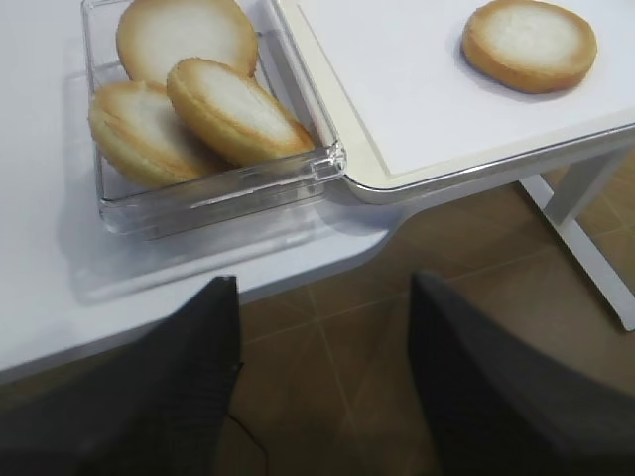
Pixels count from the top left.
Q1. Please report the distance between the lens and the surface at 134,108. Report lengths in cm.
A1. 27.5cm.

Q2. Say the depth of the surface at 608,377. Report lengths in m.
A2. 1.021m.

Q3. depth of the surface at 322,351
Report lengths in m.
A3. 1.064m.

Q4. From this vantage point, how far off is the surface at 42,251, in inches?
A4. 11.5in.

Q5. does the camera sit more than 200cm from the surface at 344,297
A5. No.

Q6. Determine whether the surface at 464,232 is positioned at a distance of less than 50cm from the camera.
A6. No.

